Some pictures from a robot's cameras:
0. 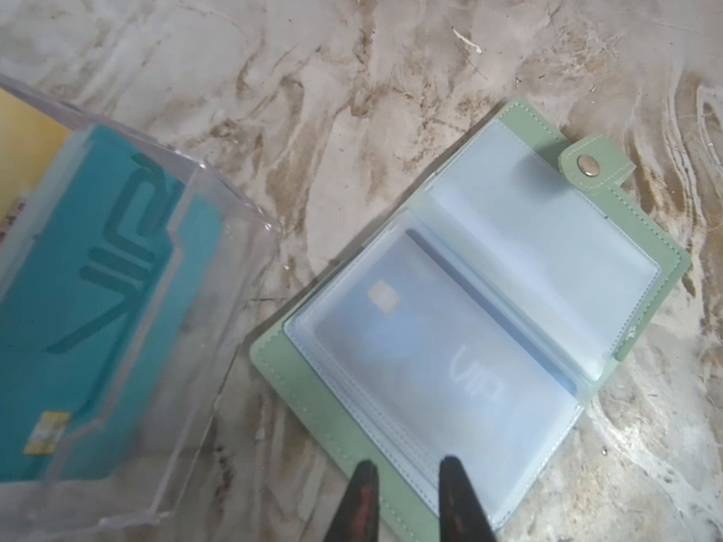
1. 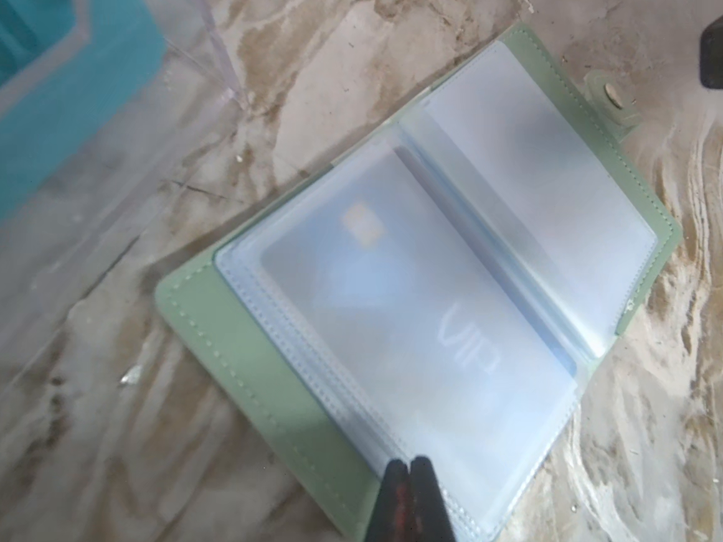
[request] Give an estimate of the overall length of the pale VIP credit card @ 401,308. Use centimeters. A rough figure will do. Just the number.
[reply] 9
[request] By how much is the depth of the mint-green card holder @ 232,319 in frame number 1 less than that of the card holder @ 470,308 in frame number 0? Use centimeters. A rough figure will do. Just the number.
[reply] 6
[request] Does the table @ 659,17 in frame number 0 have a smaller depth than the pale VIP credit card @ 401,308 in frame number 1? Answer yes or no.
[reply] no
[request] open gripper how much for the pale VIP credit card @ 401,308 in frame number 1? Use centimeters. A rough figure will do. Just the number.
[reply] 6
